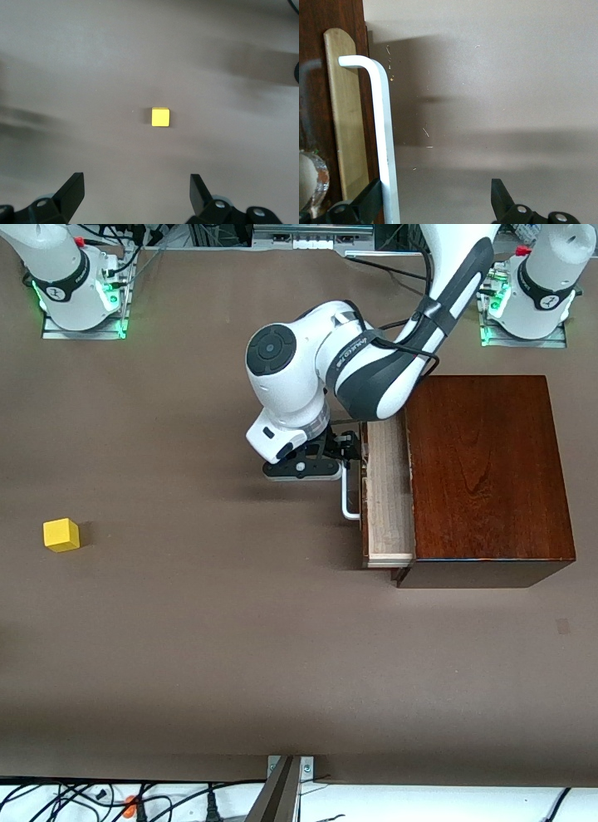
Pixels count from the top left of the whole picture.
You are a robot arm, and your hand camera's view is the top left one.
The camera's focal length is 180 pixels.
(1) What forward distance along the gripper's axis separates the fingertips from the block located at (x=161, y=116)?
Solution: 14.1 inches.
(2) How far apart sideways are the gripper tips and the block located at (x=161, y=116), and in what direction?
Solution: Right: 1.8 inches.
